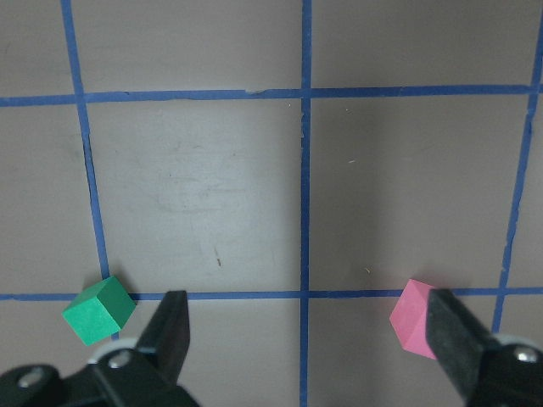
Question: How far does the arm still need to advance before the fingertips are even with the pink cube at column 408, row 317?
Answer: 26.4 cm

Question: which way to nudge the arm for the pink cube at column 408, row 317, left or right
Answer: right

